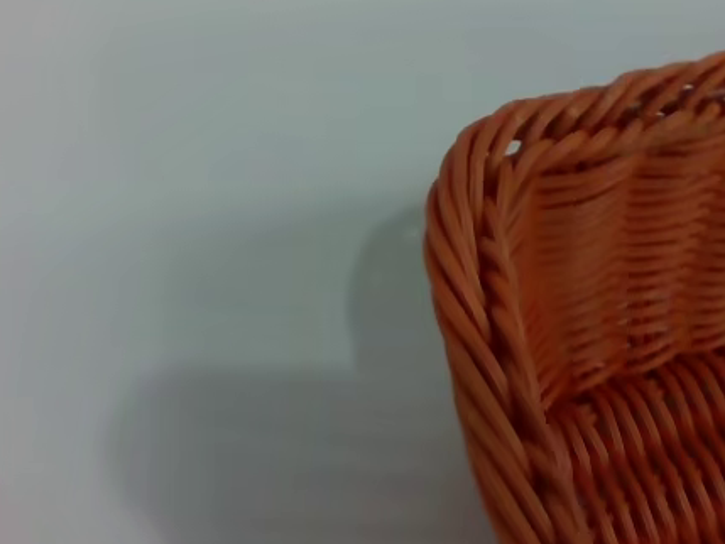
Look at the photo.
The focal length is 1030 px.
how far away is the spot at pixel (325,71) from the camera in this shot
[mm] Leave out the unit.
330
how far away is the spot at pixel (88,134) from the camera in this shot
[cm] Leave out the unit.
31.0
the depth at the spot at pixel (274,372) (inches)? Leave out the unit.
11.1
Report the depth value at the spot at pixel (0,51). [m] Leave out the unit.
0.321
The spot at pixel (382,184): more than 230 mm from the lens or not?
yes
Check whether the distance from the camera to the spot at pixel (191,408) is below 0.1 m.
no
